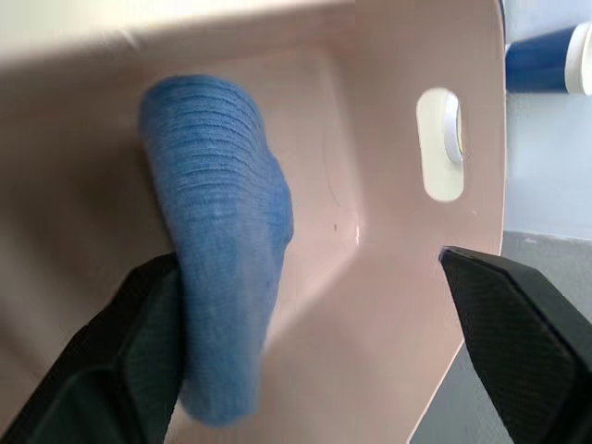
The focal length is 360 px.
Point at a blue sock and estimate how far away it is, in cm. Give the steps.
Position in the image: (221, 231)
Endpoints: (202, 75), (252, 410)
Size in the image = √((252 - 202)² + (410 - 75)²) = 339 px
True size ≈ 7.9 cm
Distance from the camera = focal length · true size / size in the image = 360 · 7.9 / 339 = 8.4 cm
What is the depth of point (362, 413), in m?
0.166
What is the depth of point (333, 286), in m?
0.244
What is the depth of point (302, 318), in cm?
22.6
